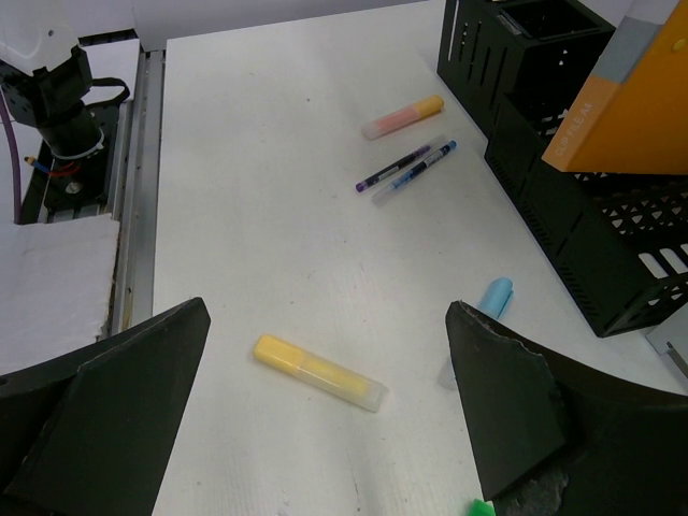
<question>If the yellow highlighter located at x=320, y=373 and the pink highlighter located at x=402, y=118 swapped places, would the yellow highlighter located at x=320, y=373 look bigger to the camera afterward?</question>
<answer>no</answer>
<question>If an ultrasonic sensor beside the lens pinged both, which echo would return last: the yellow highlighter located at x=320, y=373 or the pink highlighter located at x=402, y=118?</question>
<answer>the pink highlighter</answer>
